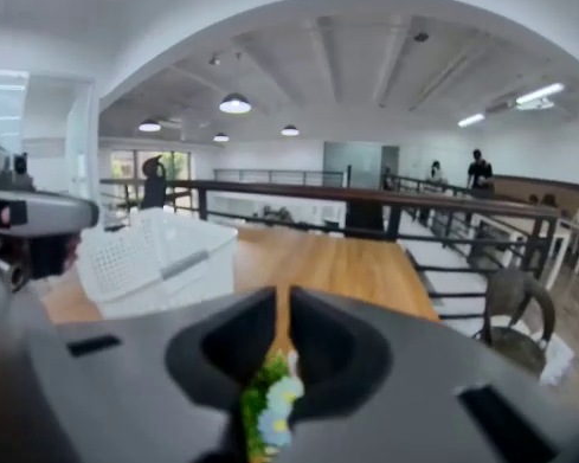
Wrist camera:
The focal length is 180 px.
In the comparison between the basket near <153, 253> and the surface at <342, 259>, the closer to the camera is the basket near <153, 253>.
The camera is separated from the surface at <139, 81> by 44.7 inches.
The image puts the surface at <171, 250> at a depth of 18.4 inches.
